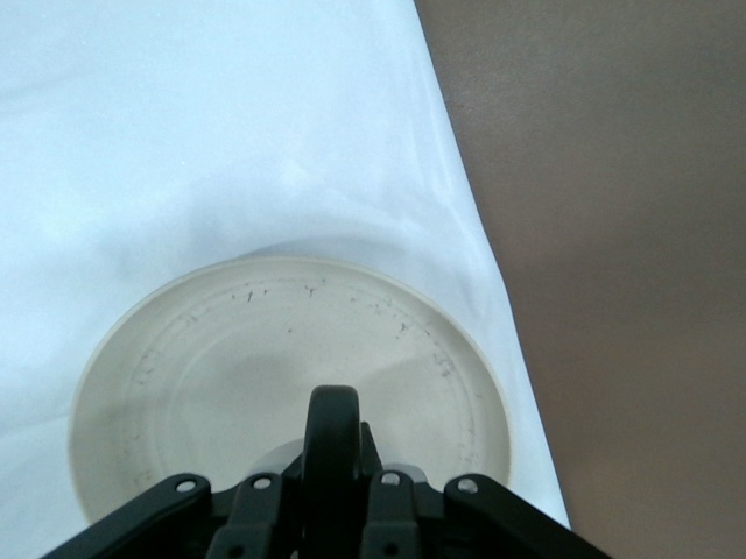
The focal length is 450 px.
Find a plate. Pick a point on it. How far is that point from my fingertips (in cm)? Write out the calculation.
Where the fingertips would meet: at (346, 445), depth ≈ 16.4 cm
Plate: at (198, 383), depth ≈ 24.1 cm
Forward = object depth − fingertip depth = 24.1 − 16.4 = 7.7 cm
Right of the fingertips ≈ -8.4 cm
Down from the fingertips ≈ -0.5 cm
Straight-line distance = √(forward² + right² + down²) = √(7.7² + (-8.4)² + (-0.5)²) = 11.4 cm
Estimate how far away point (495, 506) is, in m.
0.104
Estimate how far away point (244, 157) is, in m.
0.219
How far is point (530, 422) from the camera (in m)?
0.259
